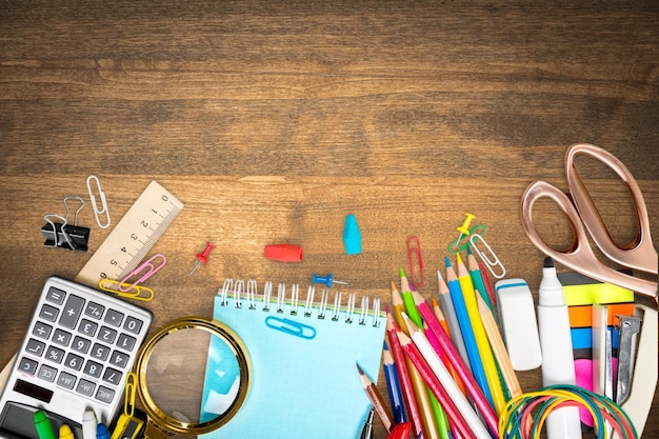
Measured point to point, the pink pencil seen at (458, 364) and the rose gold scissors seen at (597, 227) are 118 mm apart.
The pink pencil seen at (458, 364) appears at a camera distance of 548 mm.
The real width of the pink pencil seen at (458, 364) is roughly 7 mm.
